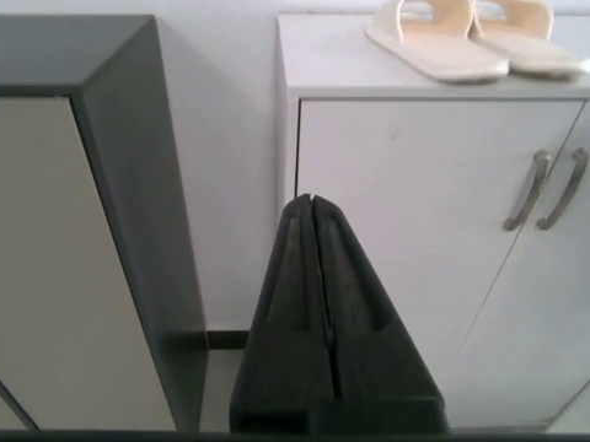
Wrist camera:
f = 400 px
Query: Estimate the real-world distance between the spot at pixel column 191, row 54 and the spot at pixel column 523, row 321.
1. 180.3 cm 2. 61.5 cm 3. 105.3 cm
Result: 2.
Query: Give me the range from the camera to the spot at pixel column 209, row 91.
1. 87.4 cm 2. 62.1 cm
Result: 2.
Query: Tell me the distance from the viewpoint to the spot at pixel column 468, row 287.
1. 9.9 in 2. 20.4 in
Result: 2.
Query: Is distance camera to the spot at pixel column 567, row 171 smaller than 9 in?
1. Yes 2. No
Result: 2.
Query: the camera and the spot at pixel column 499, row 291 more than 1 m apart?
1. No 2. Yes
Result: 1.
